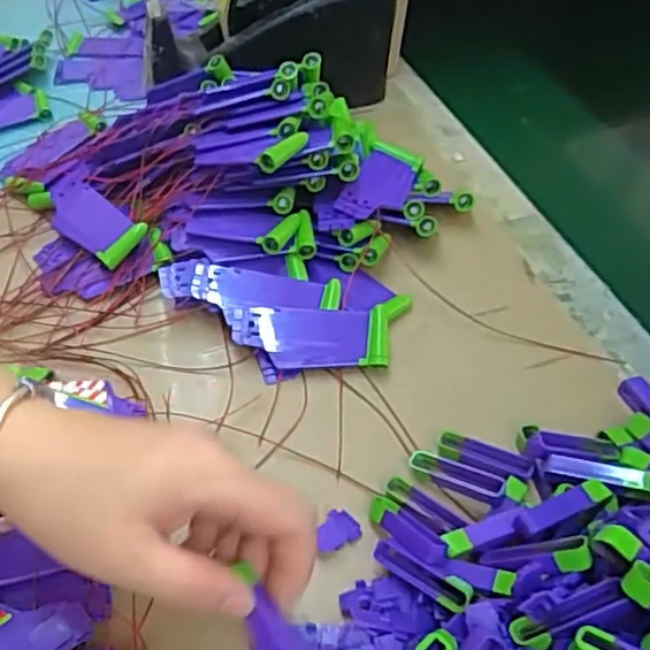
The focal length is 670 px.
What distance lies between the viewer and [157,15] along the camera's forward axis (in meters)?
0.516

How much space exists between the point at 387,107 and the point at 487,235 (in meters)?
0.172

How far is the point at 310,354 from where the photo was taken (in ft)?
1.305

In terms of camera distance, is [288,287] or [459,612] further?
[288,287]

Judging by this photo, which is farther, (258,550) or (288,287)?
(288,287)

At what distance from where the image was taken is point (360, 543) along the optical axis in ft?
1.087

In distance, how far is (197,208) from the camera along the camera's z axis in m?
0.442

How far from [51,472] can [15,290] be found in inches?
9.53

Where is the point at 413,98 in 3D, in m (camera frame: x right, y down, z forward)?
(0.066, -0.182, 0.605)

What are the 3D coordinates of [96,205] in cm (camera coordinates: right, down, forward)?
(-15.9, -8.2, 45.6)

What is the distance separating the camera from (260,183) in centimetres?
44.2

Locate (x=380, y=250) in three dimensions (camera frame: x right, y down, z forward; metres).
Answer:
(0.031, -0.045, 0.447)

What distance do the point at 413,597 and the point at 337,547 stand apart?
0.142 feet

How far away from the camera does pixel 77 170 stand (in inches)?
18.69

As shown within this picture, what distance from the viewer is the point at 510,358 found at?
0.417m

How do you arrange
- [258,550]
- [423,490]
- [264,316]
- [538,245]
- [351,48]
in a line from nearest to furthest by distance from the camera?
[258,550] → [423,490] → [264,316] → [538,245] → [351,48]

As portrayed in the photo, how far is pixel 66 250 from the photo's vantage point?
1.480 feet

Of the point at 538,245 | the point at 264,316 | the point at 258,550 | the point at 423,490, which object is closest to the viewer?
the point at 258,550

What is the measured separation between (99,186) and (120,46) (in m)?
0.251

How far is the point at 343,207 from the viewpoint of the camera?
0.441 metres

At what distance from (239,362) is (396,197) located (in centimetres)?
15.2

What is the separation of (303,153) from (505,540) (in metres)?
0.252
